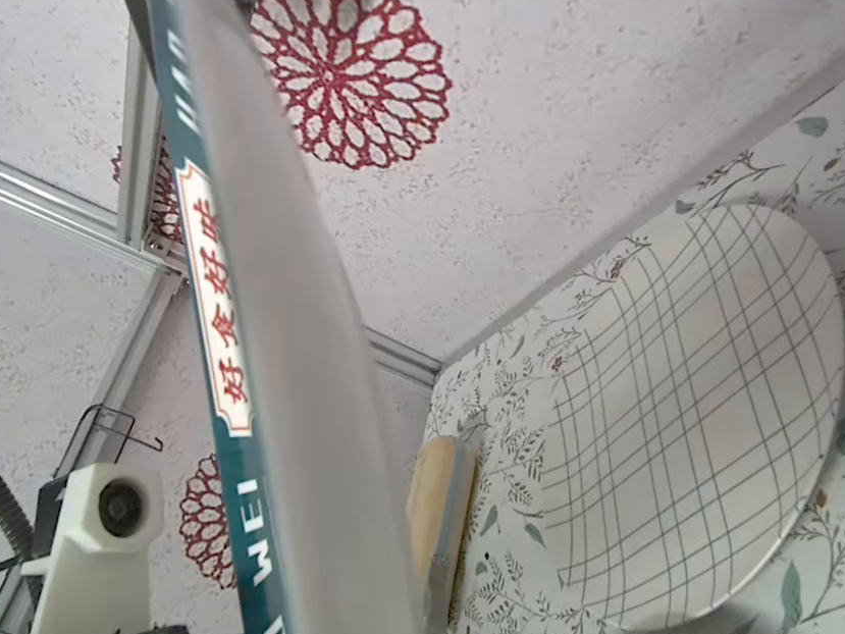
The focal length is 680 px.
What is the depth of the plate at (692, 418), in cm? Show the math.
Physical size ≈ 25.3 cm
Edges: (621, 626), (757, 207)
Size in pixels = √((757 − 621)² + (626 − 207)²) = 441 px
Depth = focal length × physical size / size in pixels = 680 × 25.3 / 441 = 39.0 cm
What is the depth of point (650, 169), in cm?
57.5
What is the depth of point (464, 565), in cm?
63.3
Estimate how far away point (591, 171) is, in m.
0.596
